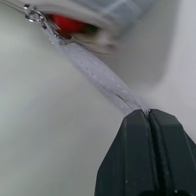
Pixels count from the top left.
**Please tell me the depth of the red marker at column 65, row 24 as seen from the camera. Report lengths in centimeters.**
11.8 cm

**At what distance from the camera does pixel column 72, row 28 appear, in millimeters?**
118 mm

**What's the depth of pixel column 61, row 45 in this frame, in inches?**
4.9 in

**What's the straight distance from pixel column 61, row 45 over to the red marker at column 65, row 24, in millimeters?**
11 mm

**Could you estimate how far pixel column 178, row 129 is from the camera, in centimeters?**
7.2 cm

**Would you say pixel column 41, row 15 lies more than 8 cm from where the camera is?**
yes

